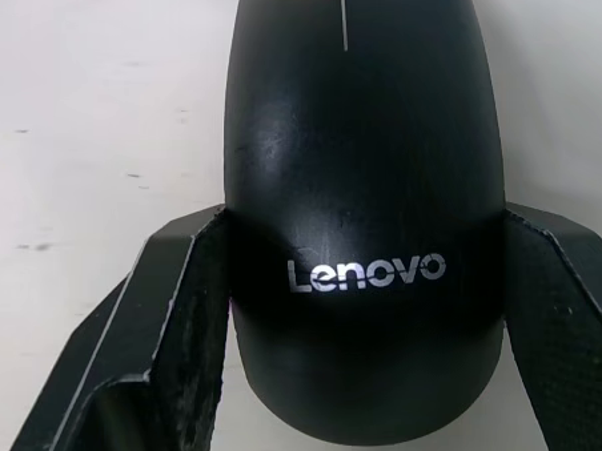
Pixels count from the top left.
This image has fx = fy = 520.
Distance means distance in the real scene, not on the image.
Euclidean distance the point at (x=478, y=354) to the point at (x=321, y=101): 2 in
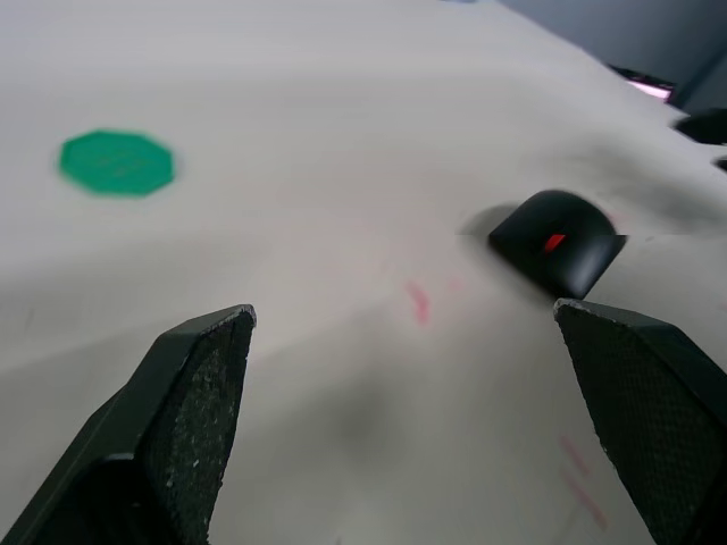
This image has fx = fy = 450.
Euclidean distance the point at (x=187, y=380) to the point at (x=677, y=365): 3 in
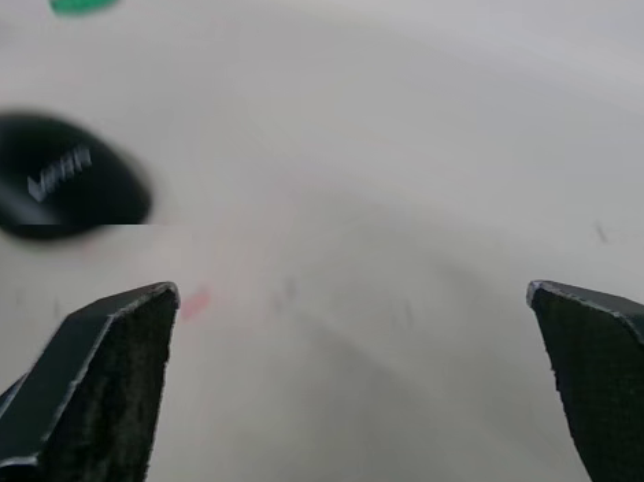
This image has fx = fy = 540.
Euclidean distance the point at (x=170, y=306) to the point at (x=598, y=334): 3 in
